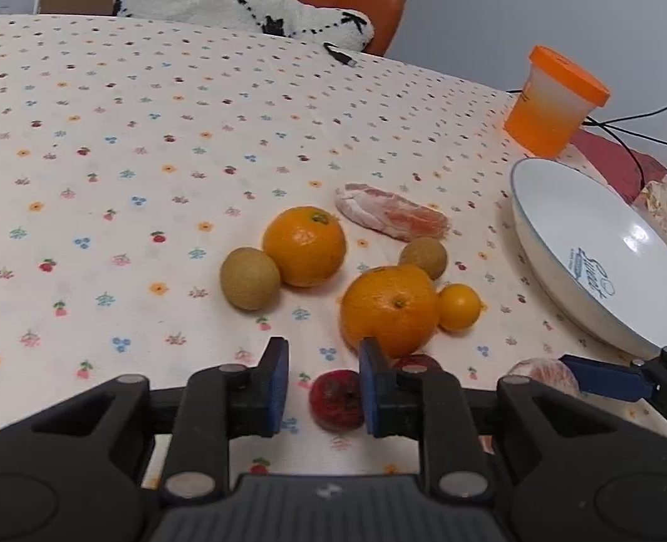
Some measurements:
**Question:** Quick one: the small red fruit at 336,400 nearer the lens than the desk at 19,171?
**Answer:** yes

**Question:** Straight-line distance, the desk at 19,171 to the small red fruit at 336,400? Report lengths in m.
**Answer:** Close to 0.201 m.

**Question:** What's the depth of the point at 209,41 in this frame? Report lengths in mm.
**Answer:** The point at 209,41 sits about 398 mm away.

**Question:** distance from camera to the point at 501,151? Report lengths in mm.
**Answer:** Roughly 439 mm from the viewpoint.

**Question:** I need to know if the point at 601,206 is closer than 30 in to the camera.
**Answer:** yes

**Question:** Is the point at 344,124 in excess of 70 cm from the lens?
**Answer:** no

